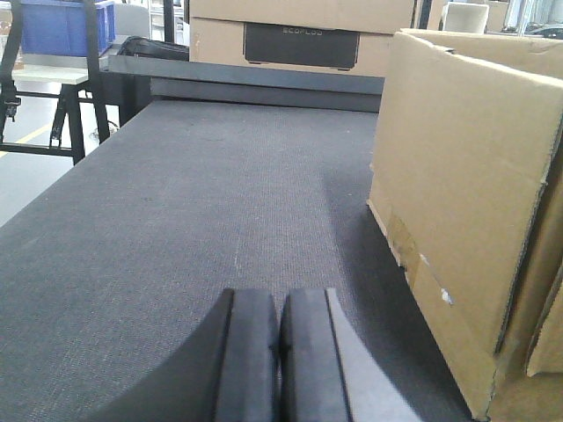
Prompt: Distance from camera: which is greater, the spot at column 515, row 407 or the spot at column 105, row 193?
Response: the spot at column 105, row 193

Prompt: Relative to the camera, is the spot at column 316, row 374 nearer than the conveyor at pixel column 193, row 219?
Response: yep

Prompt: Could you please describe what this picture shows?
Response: The picture shows two dark gripper fingers above a dark, flat belt surface, with a cardboard box on the right and further boxes and a blue container in the background.

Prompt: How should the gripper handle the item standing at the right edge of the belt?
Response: It should be grasped gently by an upright wall, so that its sides are not crushed or bent.

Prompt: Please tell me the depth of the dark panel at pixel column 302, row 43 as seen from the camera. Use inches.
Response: 39.0 in

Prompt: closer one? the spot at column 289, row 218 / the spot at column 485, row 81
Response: the spot at column 485, row 81

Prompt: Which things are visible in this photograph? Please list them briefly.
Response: Cardboard boxes, dark belt surfaces, gripper fingers, a blue container, a black stand

